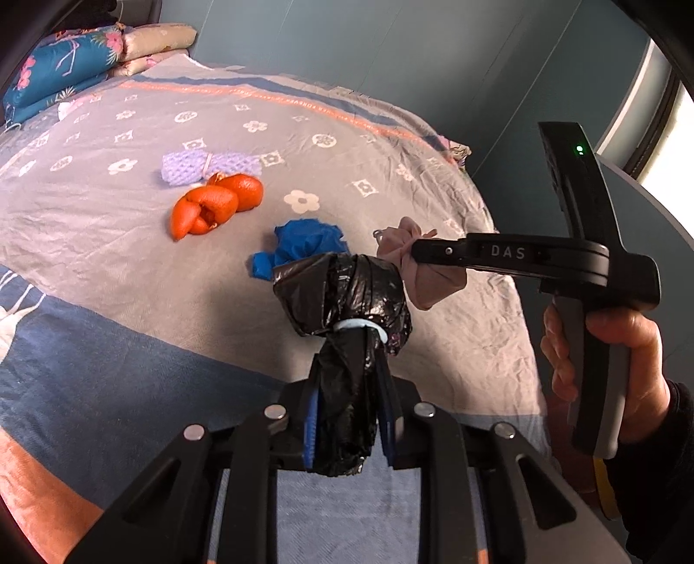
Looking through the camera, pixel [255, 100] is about 18.9 in away.
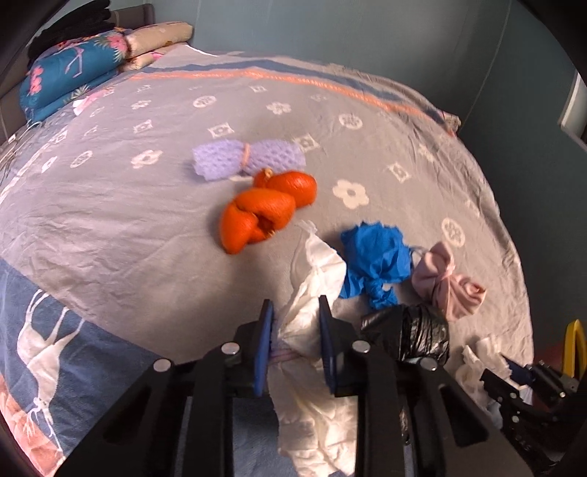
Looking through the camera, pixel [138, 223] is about 7.5 in away.
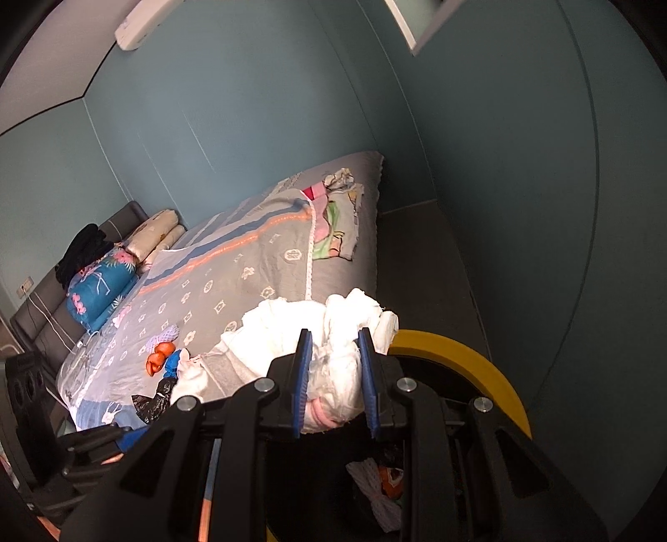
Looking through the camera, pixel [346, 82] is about 49.8 in away.
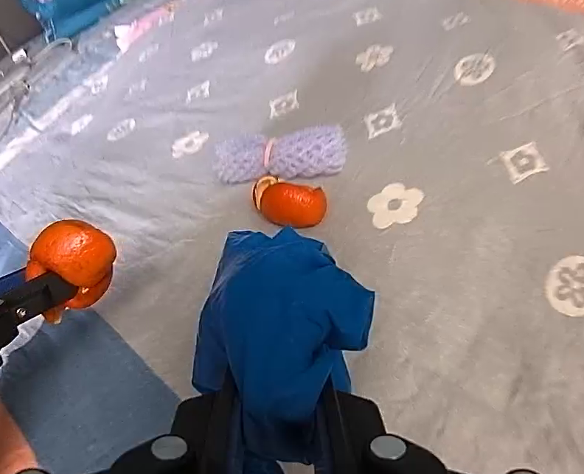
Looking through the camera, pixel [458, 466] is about 8.7 in away.
